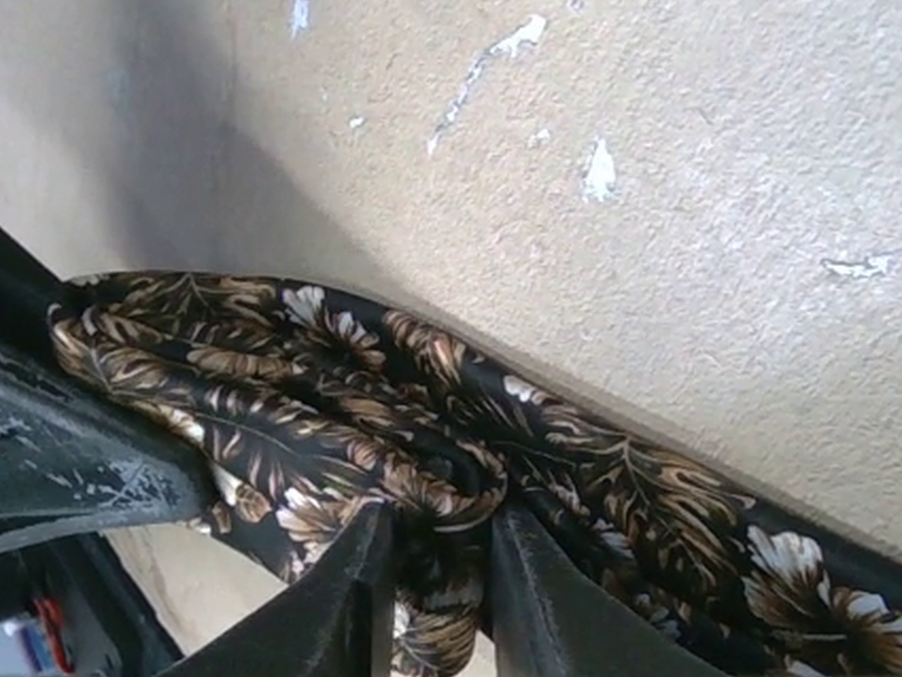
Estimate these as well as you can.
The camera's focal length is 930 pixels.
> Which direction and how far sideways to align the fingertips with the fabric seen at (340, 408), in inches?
Approximately 0.7 in left.
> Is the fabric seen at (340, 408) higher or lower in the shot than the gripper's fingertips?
The fabric seen at (340, 408) is higher in the shot.
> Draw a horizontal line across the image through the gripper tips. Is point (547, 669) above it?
No.
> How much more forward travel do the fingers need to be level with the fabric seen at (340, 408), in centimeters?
Something like 1.3 cm.
